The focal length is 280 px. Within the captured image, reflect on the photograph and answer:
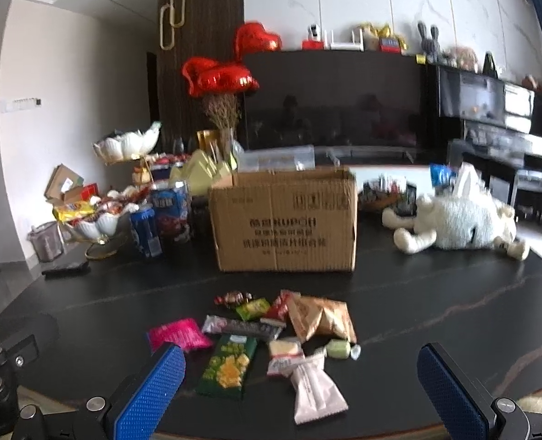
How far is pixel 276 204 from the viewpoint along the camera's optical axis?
17.16 inches

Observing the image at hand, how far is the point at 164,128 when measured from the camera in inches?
78.35

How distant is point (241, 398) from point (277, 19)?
7.072 ft

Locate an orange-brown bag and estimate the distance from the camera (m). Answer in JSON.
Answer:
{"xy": [320, 318], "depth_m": 0.310}

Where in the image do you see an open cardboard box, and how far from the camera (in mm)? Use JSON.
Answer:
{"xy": [285, 223], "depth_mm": 445}

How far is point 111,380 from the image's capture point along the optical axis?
269mm

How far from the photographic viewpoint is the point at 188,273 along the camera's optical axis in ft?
1.672

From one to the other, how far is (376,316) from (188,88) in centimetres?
201.9

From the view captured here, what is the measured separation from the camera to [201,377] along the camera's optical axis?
0.905ft

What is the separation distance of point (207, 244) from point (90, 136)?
9.222ft

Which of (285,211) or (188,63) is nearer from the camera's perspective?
(285,211)

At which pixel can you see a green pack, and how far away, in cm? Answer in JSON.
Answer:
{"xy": [228, 368], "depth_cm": 27.7}

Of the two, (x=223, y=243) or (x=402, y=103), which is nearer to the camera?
(x=223, y=243)

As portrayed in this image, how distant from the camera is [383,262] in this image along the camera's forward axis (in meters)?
0.480

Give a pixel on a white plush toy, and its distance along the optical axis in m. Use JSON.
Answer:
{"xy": [458, 223], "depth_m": 0.474}

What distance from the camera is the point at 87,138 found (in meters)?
2.477

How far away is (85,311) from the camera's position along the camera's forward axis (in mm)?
412

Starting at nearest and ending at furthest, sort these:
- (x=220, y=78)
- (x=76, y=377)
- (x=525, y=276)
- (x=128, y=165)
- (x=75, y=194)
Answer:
(x=76, y=377) < (x=525, y=276) < (x=220, y=78) < (x=75, y=194) < (x=128, y=165)

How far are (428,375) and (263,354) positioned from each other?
255 millimetres

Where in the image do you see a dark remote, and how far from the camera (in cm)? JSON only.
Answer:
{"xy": [65, 269], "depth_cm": 56.2}

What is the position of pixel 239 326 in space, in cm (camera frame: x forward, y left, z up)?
(33.5, 4.1, -13.2)

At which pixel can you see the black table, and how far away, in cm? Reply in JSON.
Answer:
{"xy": [458, 311], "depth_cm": 32.5}

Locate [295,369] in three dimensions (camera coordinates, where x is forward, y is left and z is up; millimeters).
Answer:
(248, -22, -145)
